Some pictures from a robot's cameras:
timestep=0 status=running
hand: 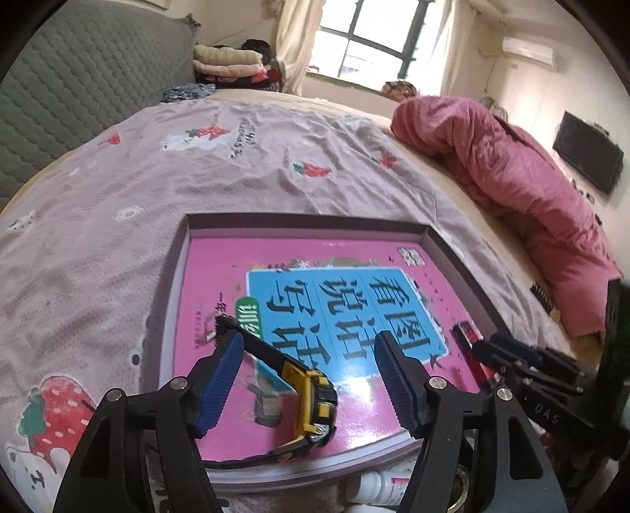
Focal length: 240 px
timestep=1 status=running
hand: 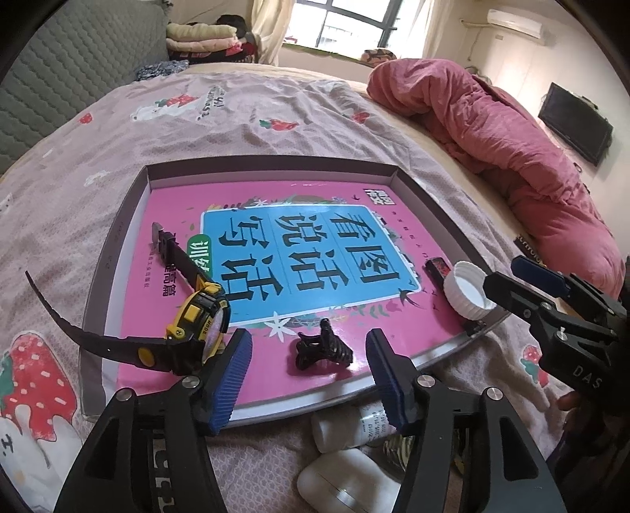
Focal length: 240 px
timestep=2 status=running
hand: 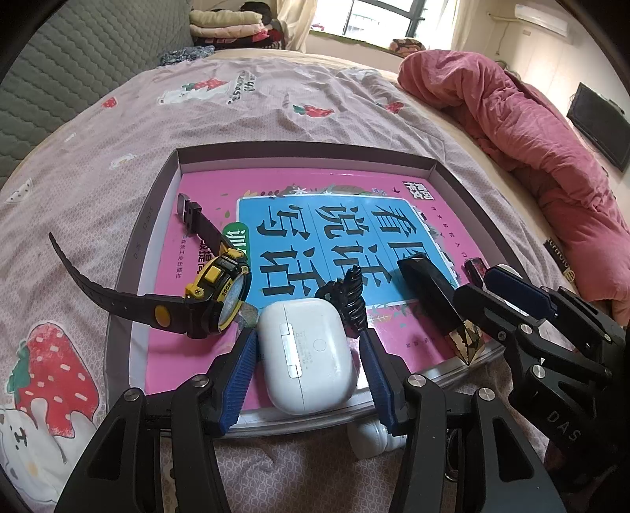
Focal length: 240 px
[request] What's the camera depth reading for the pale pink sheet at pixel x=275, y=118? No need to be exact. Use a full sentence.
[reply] Looking through the camera, the pale pink sheet at pixel x=275, y=118 is about 305 mm away.
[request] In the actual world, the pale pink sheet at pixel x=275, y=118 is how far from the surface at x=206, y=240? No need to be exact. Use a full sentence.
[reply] The distance separating the pale pink sheet at pixel x=275, y=118 and the surface at x=206, y=240 is roughly 256 mm.
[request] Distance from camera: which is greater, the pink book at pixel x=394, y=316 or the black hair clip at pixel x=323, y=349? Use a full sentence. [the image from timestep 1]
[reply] Measured from the camera, the farther of the pink book at pixel x=394, y=316 and the black hair clip at pixel x=323, y=349 is the pink book.
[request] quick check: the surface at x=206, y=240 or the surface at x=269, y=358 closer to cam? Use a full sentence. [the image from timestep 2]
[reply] Between the surface at x=206, y=240 and the surface at x=269, y=358, the one closer to the camera is the surface at x=269, y=358.
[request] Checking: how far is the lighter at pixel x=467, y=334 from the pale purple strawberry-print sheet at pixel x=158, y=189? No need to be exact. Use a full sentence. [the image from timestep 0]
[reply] The estimated distance from the pale purple strawberry-print sheet at pixel x=158, y=189 to the lighter at pixel x=467, y=334 is 414 mm.
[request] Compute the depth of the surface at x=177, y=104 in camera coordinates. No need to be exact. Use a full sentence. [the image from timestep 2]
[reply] In camera coordinates, the surface at x=177, y=104 has a depth of 315 mm.
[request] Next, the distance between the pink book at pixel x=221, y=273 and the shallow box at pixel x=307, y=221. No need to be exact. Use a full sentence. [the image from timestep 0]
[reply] Between the pink book at pixel x=221, y=273 and the shallow box at pixel x=307, y=221, the distance is 107 mm.
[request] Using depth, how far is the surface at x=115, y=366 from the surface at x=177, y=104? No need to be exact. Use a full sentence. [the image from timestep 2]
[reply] The 3D distance between the surface at x=115, y=366 and the surface at x=177, y=104 comes to 441 mm.
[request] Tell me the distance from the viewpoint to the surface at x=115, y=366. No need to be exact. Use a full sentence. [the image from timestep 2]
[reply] As far as I can tell, the surface at x=115, y=366 is 81 mm from the camera.
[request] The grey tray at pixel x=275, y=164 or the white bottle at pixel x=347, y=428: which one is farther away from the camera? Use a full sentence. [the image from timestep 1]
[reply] Of the two, the grey tray at pixel x=275, y=164 and the white bottle at pixel x=347, y=428, the farther is the grey tray.
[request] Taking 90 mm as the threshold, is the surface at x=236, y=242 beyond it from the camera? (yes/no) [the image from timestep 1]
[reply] yes
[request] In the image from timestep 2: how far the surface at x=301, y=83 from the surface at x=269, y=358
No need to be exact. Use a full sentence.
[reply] distance from the surface at x=301, y=83 to the surface at x=269, y=358 is roughly 585 mm
